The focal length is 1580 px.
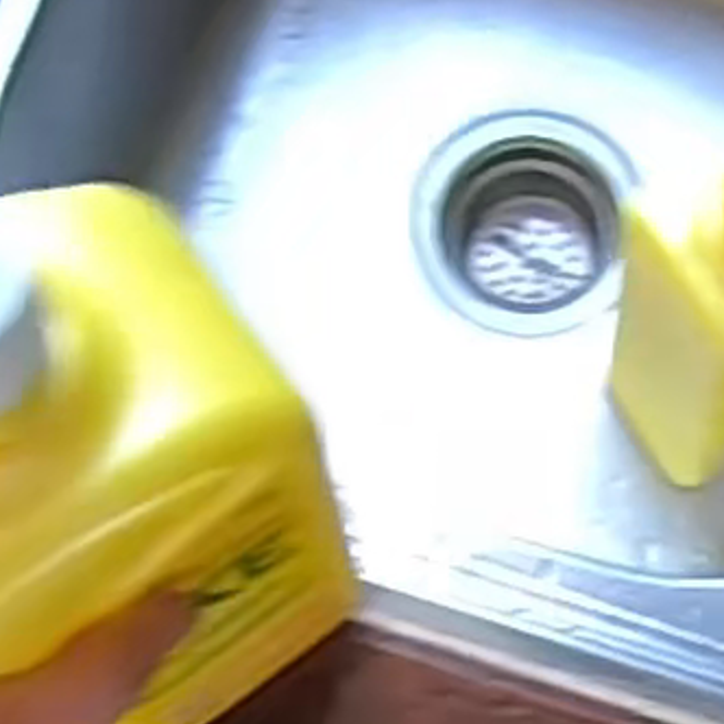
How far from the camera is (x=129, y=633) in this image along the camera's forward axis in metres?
0.328

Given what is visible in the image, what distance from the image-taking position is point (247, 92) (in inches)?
30.28

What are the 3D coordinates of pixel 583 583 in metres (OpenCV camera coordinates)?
(0.072, 0.072, 0.511)

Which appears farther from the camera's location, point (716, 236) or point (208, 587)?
point (716, 236)

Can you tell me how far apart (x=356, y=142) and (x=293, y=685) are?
0.373 metres

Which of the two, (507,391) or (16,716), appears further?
(507,391)

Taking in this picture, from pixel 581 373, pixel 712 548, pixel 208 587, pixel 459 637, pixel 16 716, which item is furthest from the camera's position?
pixel 581 373

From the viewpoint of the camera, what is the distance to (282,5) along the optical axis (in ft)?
2.517

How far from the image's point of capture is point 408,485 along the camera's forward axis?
83.2cm

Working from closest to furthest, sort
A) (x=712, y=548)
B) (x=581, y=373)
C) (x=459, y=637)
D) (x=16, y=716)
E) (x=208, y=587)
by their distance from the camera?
1. (x=16, y=716)
2. (x=208, y=587)
3. (x=459, y=637)
4. (x=712, y=548)
5. (x=581, y=373)

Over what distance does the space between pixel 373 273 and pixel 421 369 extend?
56 mm

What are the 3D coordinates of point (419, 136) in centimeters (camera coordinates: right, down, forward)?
(2.9, -11.4, 79.3)

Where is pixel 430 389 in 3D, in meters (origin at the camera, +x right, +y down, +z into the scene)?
(0.036, 0.014, 0.823)

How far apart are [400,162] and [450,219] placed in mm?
56

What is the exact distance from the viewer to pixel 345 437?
32.89 inches

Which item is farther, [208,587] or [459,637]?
[459,637]

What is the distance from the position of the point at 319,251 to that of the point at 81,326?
53.0 cm

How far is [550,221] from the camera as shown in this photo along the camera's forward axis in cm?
79.1

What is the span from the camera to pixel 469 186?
76.0 centimetres

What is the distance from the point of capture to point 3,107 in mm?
577

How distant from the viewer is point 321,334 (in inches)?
32.30

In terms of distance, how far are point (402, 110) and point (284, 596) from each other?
1.398 ft

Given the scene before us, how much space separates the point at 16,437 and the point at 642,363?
0.459 meters
